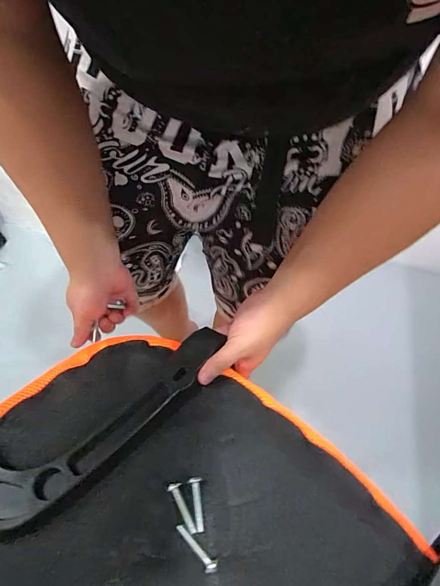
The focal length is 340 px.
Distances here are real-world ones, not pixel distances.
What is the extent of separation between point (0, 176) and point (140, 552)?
1215mm

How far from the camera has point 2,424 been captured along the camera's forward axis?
0.305 meters

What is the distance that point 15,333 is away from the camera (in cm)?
104.8

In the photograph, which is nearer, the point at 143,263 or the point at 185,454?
the point at 185,454

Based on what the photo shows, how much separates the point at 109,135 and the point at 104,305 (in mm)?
185

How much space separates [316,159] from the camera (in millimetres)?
339

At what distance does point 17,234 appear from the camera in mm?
1133

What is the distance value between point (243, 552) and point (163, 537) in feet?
0.203

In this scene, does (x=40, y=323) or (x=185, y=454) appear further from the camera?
(x=40, y=323)

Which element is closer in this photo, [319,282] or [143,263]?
[319,282]

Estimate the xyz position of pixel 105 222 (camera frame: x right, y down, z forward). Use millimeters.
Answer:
(-120, -74, 354)

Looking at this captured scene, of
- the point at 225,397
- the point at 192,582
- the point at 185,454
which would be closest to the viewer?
the point at 192,582

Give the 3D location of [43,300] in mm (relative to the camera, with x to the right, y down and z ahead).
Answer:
(-599, 25, 1149)

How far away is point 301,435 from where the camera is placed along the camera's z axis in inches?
12.41

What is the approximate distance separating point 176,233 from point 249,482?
0.316 meters

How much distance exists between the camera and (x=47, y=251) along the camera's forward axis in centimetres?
120.0

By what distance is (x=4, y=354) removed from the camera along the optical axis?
1.005m

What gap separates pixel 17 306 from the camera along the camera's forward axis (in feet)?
3.533

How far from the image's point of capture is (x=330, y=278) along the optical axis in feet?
0.982

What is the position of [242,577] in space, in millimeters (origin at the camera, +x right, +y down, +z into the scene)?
(17, 210, 250)

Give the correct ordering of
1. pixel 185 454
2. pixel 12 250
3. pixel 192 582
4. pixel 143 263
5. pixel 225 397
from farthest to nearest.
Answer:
pixel 12 250 > pixel 143 263 > pixel 225 397 > pixel 185 454 > pixel 192 582

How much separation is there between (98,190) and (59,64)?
0.105 m

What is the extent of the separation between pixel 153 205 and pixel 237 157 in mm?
112
